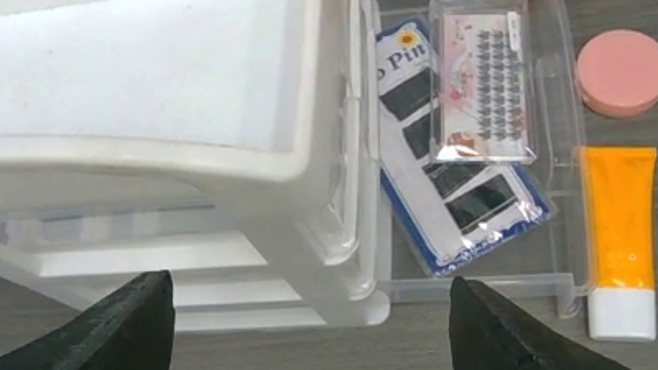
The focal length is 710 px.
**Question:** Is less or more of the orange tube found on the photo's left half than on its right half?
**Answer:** less

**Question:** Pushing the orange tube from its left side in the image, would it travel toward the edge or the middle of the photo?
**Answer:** the edge

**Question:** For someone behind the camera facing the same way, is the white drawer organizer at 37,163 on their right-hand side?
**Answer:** no

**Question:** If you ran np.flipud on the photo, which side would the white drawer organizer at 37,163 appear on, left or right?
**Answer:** left

